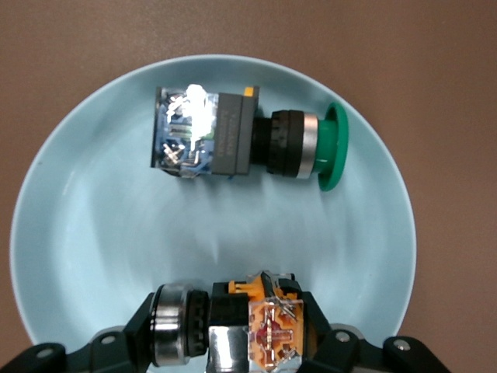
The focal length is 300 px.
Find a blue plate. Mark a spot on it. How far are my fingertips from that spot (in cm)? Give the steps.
Where the fingertips would meet: at (232, 303), depth ≈ 16.4 cm
Blue plate: at (109, 228), depth ≈ 15.1 cm
Ahead = object depth - fingertip depth = 15.1 - 16.4 = -1.3 cm
Right of the fingertips ≈ -6.1 cm
Down from the fingertips ≈ -4.3 cm
Distance = √(ahead² + right² + down²) = √((-1.3)² + (-6.1)² + (-4.3)²) = 7.6 cm
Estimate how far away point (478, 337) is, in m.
0.170
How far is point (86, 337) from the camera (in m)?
0.153
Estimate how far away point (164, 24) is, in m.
0.145
